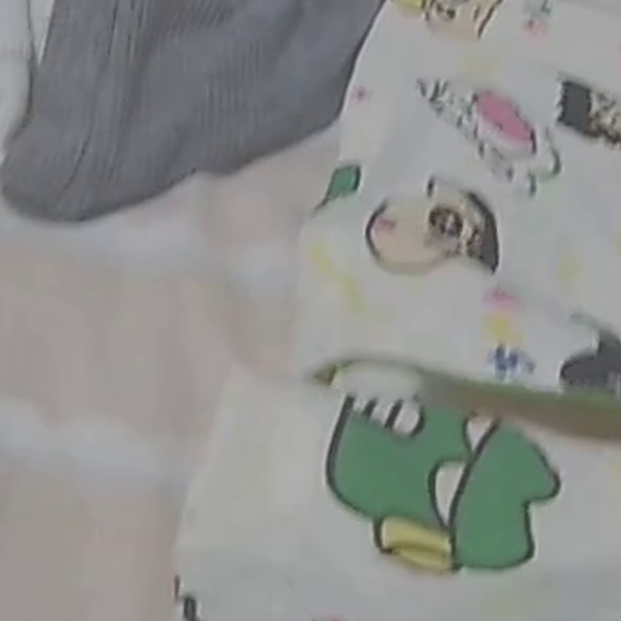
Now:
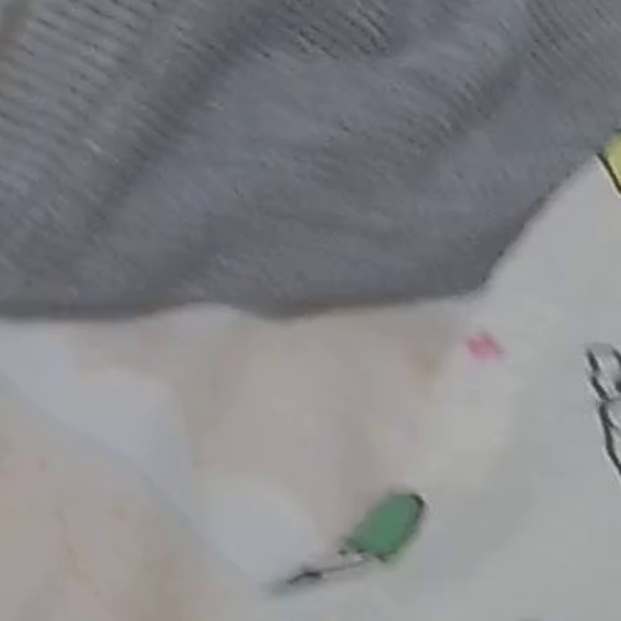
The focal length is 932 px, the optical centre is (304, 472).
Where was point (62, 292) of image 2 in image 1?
[114, 191]
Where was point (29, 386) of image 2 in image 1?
[117, 244]
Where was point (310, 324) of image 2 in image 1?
[246, 170]
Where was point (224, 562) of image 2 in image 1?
[251, 281]
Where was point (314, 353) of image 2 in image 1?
[255, 182]
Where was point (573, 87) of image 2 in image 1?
[336, 0]
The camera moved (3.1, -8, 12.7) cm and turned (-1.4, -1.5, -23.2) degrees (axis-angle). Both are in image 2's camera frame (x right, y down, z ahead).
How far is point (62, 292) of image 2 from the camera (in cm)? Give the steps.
Same point in image 1: (114, 191)
Lens distortion: too large to triangulate
Depth by eye: about 15.9 cm
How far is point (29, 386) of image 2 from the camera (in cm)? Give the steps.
Same point in image 1: (117, 244)
Lens distortion: small
Without the rotation = (117, 244) rotated by (1.4, 1.5, 23.2) degrees = (250, 170)
Parallax in x = 250 - 29 = 221 px
Pixels from centre = 250 - 304 = -54 px
Depth = (focal length * move right - pixels from centre * move ahead) / parallax = (932 * 3.1 - (-54) * 12.7) / 221 = (2889.2 - (-685.8)) / 221 = 3575 / 221 = 16.2 cm
